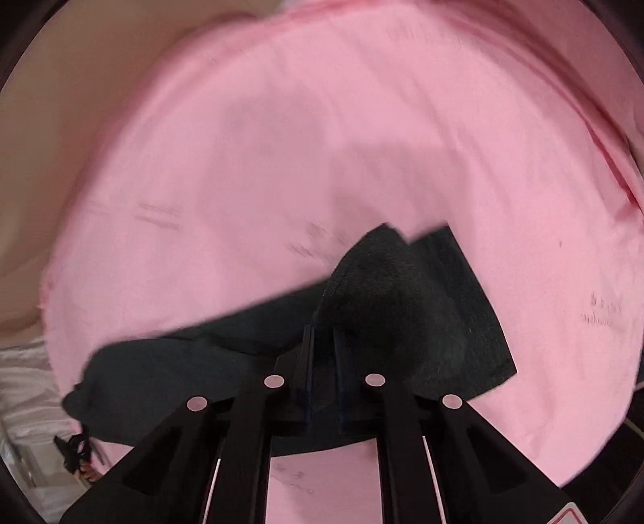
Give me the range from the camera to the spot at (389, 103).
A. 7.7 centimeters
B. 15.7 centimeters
B. 15.7 centimeters
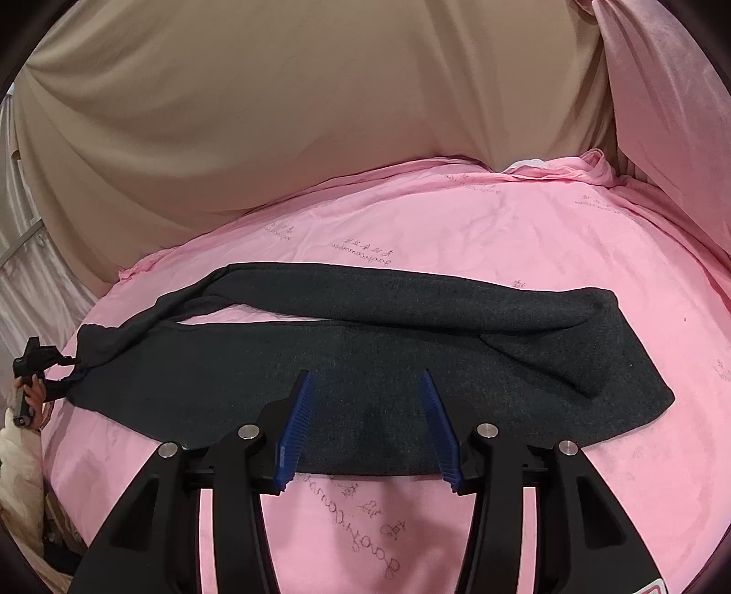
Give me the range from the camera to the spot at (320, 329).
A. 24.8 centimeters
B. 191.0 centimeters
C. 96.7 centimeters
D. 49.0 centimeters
A. 24.8 centimeters
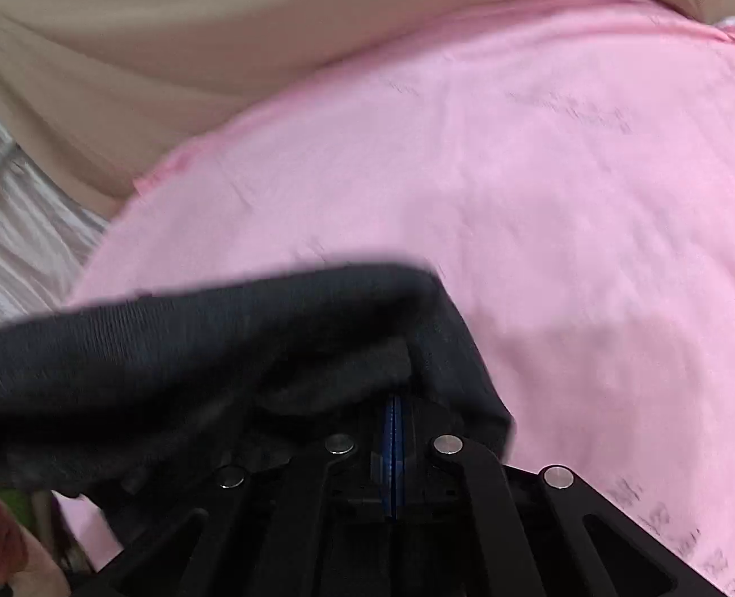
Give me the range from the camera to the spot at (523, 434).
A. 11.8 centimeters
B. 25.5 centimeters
A. 11.8 centimeters
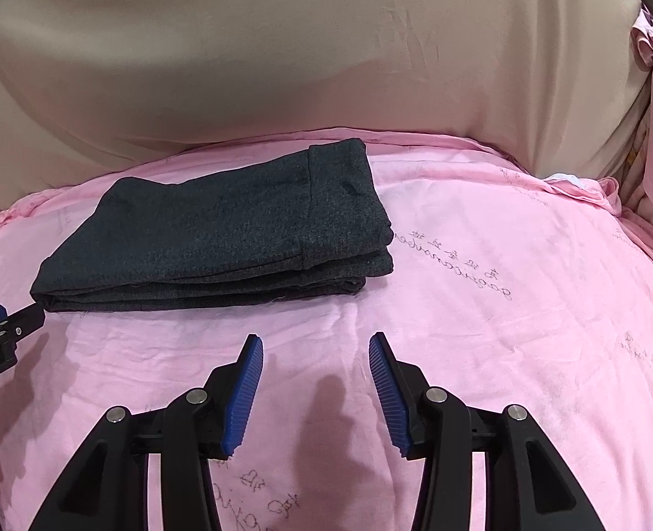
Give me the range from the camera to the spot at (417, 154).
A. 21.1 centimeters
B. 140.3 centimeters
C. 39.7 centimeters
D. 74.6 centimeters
C. 39.7 centimeters
